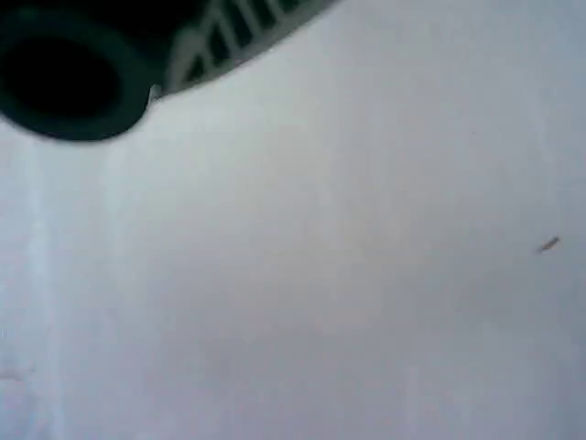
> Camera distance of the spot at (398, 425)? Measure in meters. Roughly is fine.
~0.23 meters
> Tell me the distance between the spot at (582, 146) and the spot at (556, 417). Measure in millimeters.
~141 millimeters
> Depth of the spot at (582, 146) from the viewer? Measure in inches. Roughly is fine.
~8 inches
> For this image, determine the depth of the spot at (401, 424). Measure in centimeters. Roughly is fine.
~23 centimeters
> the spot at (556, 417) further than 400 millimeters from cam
nope
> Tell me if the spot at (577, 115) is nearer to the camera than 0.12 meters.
nope
